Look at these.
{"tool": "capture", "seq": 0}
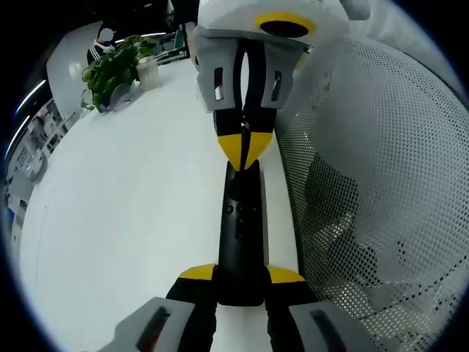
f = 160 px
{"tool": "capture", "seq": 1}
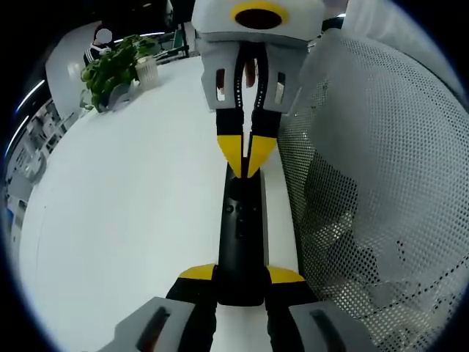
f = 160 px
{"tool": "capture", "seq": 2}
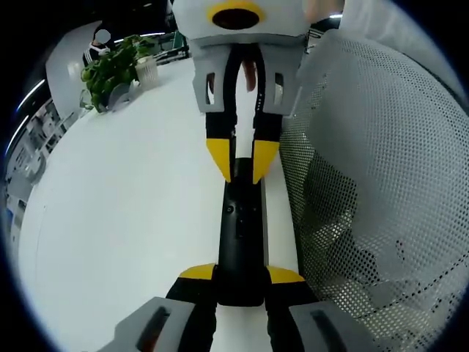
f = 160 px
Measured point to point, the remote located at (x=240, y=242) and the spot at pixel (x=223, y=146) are 8cm apart.
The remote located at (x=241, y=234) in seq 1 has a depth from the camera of 13cm.
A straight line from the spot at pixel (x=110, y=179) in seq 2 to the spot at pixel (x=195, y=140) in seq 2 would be 16cm long.
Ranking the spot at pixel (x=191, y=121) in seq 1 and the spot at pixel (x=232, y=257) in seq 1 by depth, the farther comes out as the spot at pixel (x=191, y=121) in seq 1.
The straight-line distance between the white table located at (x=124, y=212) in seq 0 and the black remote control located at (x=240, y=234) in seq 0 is 15cm.
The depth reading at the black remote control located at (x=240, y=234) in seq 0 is 13cm.
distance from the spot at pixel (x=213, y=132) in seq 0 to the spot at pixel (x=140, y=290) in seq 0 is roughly 23cm
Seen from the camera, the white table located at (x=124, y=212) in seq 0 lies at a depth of 15cm.
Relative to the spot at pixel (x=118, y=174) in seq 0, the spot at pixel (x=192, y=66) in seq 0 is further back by 43cm.
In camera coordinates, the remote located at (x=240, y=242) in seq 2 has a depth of 13cm.
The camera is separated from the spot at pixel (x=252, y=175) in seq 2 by 15cm.
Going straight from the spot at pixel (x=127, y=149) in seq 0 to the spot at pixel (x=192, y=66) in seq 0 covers 72cm.
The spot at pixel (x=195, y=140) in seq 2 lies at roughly 22cm from the camera.
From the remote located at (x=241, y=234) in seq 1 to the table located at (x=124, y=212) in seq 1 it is 15cm.
